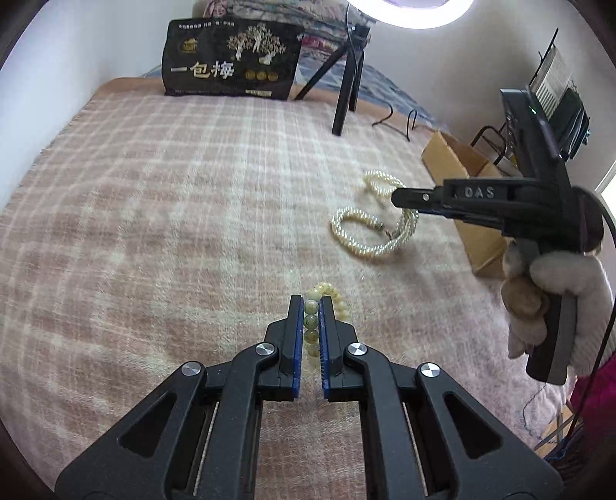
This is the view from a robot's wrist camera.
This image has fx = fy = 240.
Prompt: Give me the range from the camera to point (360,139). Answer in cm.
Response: Around 35.0 cm

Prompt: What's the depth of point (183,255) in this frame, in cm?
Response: Around 16.0 cm

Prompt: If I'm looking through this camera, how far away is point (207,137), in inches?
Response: Around 9.9 in

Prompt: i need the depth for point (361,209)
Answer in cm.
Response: Around 24.4 cm

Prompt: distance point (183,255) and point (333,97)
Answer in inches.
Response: Around 17.9 in

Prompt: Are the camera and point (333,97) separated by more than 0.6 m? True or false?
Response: False

